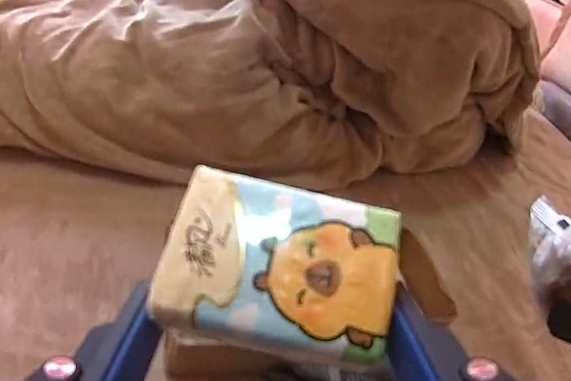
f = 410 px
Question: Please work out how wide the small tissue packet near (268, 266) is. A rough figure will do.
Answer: About 6 cm across.

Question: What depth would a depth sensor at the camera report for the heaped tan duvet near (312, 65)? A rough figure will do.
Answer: The camera is 53 cm from the heaped tan duvet near (312, 65).

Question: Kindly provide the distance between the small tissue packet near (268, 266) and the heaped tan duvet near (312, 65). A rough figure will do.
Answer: About 47 cm apart.

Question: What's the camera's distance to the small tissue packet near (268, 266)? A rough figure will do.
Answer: Its depth is about 10 cm.

